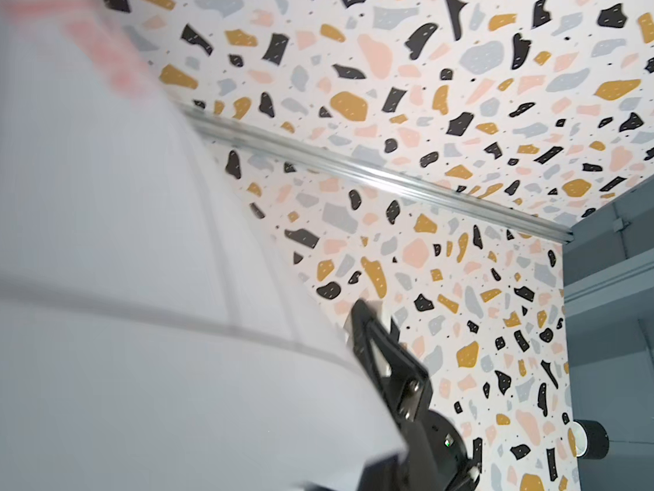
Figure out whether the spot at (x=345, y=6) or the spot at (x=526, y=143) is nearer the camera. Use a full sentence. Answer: In the comparison between the spot at (x=526, y=143) and the spot at (x=345, y=6), the closer to the camera is the spot at (x=345, y=6).
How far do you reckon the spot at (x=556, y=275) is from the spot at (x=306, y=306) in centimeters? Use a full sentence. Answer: The direct distance between the spot at (x=556, y=275) and the spot at (x=306, y=306) works out to 95.0 cm.
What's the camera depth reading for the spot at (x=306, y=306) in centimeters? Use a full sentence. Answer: Relative to the camera, the spot at (x=306, y=306) sits at a depth of 8.6 cm.
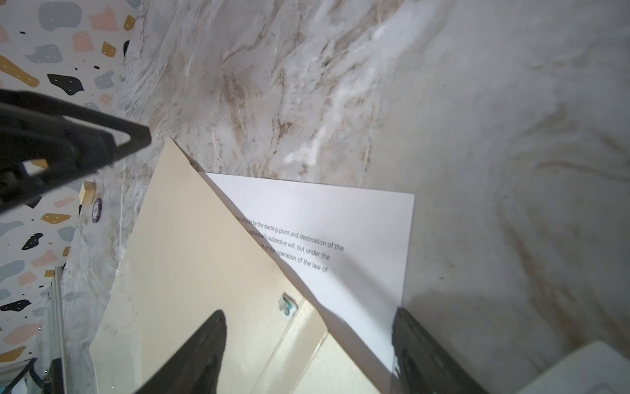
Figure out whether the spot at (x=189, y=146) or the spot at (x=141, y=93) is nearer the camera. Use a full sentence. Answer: In the comparison between the spot at (x=141, y=93) and the spot at (x=189, y=146), the closer to the camera is the spot at (x=189, y=146).
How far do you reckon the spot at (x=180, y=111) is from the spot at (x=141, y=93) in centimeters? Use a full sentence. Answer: The direct distance between the spot at (x=180, y=111) and the spot at (x=141, y=93) works out to 13.7 cm.
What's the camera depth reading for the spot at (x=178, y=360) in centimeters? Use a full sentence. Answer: Relative to the camera, the spot at (x=178, y=360) sits at a depth of 6.7 cm.
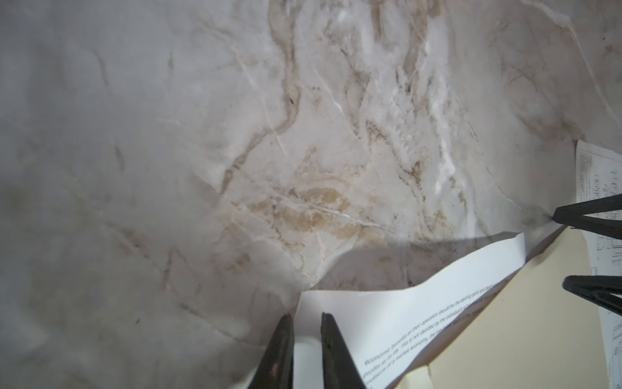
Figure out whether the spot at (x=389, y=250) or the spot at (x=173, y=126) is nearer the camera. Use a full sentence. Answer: In the comparison between the spot at (x=173, y=126) and the spot at (x=389, y=250), the closer to the camera is the spot at (x=173, y=126).
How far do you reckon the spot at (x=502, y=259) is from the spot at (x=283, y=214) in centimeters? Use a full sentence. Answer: The direct distance between the spot at (x=502, y=259) and the spot at (x=283, y=214) works out to 17.6 cm.
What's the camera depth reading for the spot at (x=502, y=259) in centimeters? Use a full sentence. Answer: Relative to the camera, the spot at (x=502, y=259) sits at a depth of 16.5 cm.
